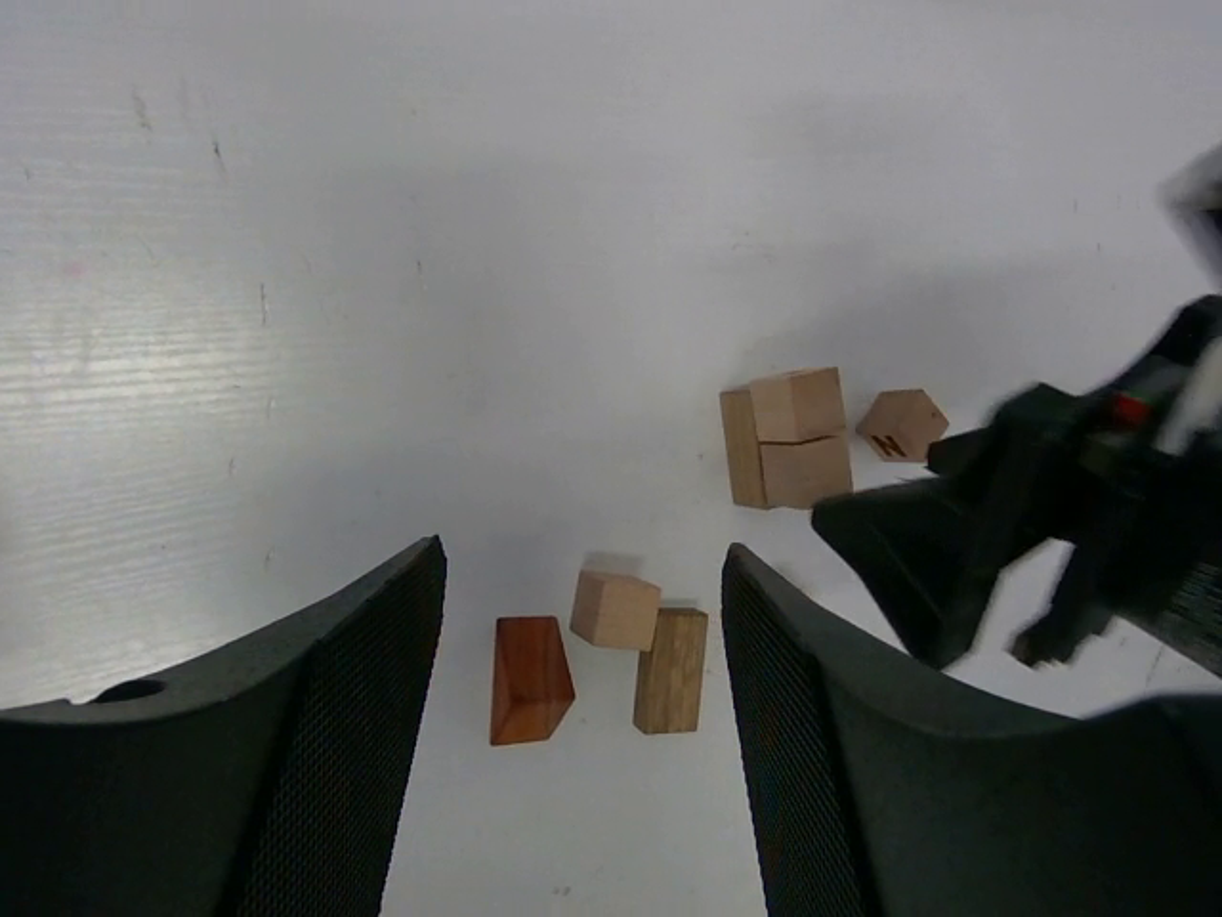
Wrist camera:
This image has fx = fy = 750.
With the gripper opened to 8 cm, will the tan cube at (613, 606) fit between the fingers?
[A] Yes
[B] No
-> A
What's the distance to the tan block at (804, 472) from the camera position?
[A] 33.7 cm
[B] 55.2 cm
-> A
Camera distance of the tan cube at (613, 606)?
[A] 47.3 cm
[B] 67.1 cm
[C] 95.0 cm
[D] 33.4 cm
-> D
